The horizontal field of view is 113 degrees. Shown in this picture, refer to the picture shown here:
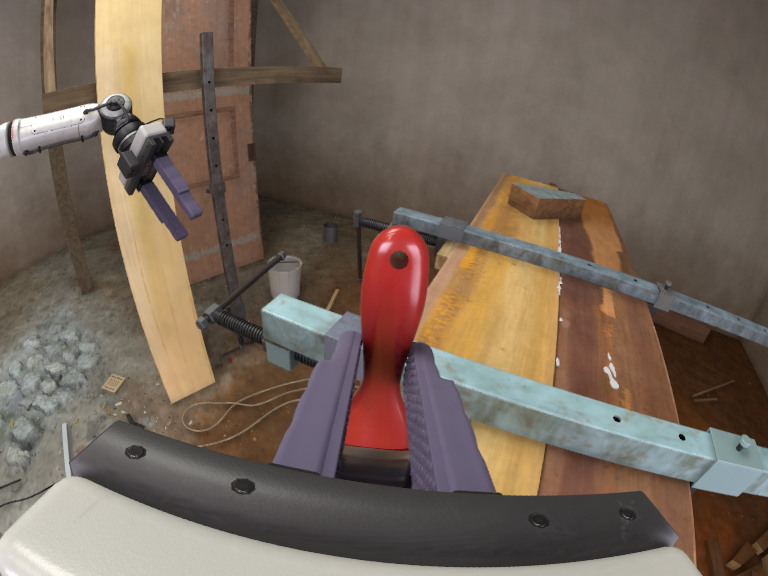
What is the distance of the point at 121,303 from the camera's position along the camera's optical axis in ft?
5.73

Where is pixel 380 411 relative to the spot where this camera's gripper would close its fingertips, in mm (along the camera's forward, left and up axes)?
(0, 1, -30)

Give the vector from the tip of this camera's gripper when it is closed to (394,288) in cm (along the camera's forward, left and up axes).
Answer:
(-2.9, -0.5, 3.7)

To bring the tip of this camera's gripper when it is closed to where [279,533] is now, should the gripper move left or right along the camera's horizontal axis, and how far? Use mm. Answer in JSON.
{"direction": "left", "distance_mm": 17}

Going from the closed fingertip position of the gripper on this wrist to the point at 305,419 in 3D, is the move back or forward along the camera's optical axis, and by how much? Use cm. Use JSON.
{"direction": "back", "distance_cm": 9.5}

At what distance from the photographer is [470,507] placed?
68 millimetres

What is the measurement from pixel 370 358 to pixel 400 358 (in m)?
0.01

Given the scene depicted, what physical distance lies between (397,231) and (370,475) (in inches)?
6.06

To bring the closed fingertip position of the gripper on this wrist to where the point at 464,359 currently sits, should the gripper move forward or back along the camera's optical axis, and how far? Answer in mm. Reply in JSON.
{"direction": "forward", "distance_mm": 225}

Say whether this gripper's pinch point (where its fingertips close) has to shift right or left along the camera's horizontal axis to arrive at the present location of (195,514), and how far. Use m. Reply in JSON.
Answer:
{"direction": "left", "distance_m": 0.031}

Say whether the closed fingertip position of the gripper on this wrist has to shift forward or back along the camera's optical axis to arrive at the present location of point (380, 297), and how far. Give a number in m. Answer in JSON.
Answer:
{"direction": "back", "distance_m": 0.027}

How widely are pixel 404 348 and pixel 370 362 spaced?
19 mm

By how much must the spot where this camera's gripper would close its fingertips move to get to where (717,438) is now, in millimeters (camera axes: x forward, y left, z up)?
(116, -404, -145)

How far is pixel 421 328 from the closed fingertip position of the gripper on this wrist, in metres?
0.35

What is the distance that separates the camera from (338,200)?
2.95 metres

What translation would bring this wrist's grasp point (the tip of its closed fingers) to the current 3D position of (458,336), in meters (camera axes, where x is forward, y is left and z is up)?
(0.338, -0.107, -0.032)

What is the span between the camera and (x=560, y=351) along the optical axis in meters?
0.53

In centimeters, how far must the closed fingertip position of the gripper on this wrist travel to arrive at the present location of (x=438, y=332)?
35.2

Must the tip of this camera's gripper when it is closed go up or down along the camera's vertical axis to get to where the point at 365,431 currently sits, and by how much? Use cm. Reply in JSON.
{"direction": "down", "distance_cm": 4.5}

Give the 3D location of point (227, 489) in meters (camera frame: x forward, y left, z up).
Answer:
(0.061, 0.029, -0.037)
